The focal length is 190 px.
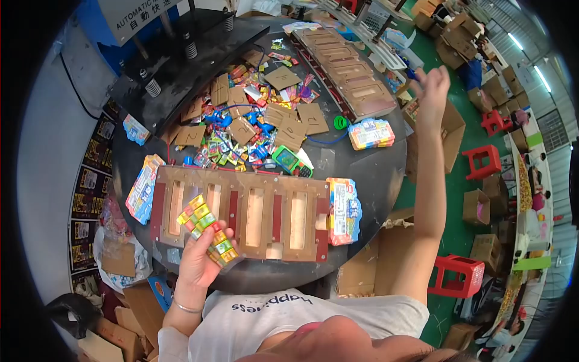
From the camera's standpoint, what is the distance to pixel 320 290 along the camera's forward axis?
0.637 meters

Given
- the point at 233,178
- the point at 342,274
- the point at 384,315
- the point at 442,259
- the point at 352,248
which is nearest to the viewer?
the point at 384,315

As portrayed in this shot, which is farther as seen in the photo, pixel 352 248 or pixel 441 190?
pixel 352 248

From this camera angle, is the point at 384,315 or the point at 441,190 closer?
the point at 384,315

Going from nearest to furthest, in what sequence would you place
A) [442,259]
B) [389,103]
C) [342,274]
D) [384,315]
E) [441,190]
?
[384,315], [441,190], [389,103], [342,274], [442,259]

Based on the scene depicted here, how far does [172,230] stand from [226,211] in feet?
0.488

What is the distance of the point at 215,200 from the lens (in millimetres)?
388

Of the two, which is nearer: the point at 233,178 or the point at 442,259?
the point at 233,178

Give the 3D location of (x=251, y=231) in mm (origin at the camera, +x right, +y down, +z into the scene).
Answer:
(-113, 107, 388)

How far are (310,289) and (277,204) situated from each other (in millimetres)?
395

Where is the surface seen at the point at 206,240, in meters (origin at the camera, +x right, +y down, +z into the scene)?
(-0.154, 0.093, 0.257)

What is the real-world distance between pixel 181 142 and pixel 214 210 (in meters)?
0.220

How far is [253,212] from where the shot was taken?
1.299 feet

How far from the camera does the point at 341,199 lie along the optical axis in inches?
17.40

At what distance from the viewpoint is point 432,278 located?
126.0 cm

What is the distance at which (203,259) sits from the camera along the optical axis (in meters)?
0.259

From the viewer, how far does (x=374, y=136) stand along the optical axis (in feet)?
1.634

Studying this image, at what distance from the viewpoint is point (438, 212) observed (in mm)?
280

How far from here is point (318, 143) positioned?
49.2 centimetres

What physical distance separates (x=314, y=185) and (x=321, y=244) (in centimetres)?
13.2

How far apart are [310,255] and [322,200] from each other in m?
0.125

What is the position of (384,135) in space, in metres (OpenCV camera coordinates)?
(0.245, -0.142, 0.505)

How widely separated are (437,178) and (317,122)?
0.341 meters
